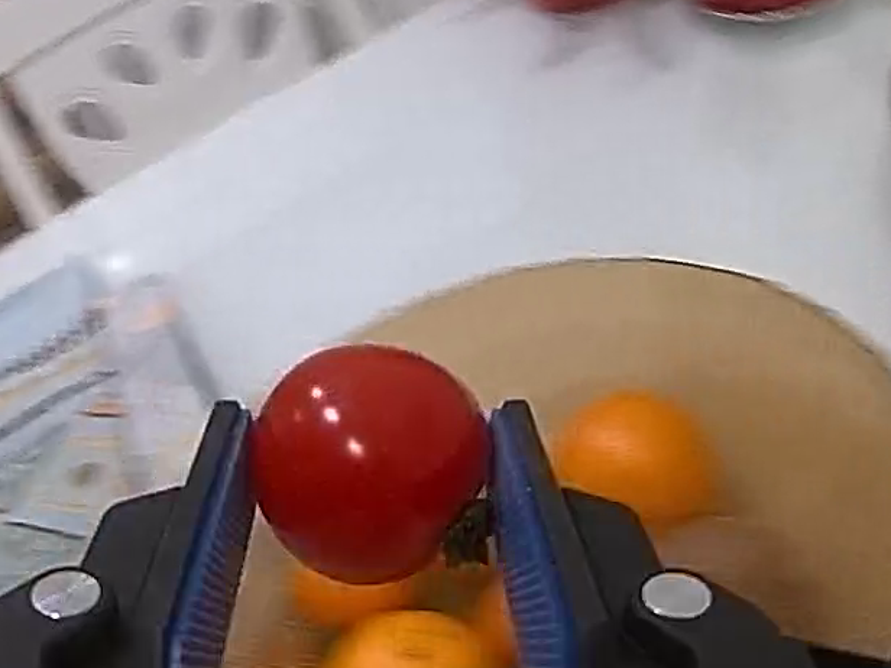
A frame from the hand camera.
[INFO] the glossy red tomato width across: 3.0 centimeters
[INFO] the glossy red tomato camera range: 10.8 centimeters
